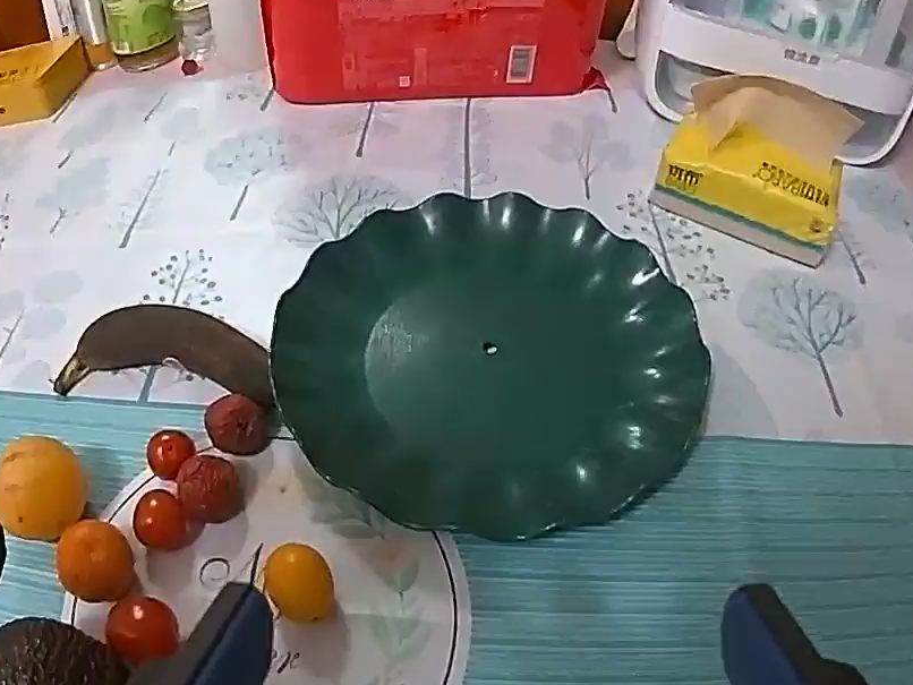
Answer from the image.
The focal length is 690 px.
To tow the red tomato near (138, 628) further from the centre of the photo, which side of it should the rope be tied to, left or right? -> Left
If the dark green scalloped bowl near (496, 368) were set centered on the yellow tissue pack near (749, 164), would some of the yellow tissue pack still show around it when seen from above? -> No
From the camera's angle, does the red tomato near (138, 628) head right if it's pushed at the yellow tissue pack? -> Yes
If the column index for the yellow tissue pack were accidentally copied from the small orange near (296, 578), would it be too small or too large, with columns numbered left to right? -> Too small
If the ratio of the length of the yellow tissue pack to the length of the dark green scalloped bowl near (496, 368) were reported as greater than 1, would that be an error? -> Yes
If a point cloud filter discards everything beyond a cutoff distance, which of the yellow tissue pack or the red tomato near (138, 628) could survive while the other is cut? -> The red tomato
